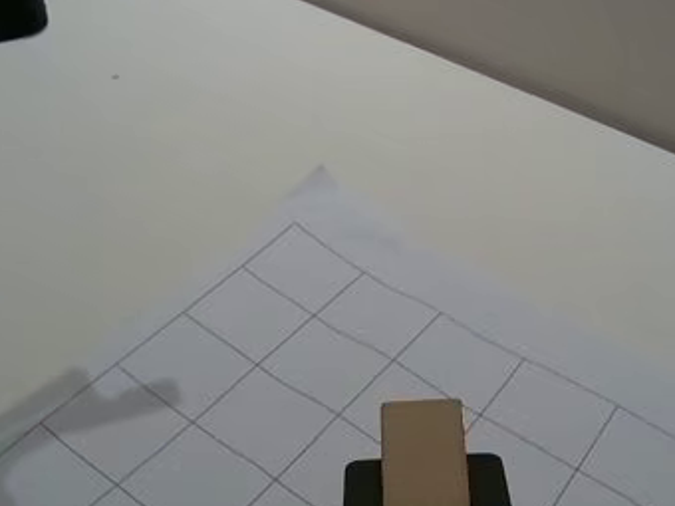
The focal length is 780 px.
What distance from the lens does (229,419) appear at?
0.286 m

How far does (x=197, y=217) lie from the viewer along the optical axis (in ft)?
1.192

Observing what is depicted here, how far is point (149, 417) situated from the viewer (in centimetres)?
28.7

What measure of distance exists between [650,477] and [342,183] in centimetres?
19.3

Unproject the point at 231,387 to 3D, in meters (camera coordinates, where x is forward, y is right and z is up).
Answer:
(0.297, -0.039, -0.051)

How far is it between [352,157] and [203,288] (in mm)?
108

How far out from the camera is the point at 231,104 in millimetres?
423

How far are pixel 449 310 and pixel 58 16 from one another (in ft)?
1.015

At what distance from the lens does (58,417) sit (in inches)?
11.27

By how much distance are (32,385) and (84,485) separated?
0.162ft

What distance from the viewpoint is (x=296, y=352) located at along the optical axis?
30.8 cm

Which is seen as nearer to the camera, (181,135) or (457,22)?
(181,135)

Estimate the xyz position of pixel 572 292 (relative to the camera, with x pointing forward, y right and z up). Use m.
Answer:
(0.334, 0.103, -0.017)

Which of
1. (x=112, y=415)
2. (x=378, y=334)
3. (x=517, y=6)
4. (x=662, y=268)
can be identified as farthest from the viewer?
(x=517, y=6)

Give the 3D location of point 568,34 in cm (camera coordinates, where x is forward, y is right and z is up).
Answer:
(41.7, 12.5, 11.8)

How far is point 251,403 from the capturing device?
0.292 meters

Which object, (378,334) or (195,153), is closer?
(378,334)

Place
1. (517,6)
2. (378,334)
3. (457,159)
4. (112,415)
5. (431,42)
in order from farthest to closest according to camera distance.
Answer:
(431,42), (517,6), (457,159), (378,334), (112,415)

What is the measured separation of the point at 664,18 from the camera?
0.379m

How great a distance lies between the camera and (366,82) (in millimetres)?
442

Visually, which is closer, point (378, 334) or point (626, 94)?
point (378, 334)

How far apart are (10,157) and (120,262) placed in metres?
0.095

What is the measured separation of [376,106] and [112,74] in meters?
0.146
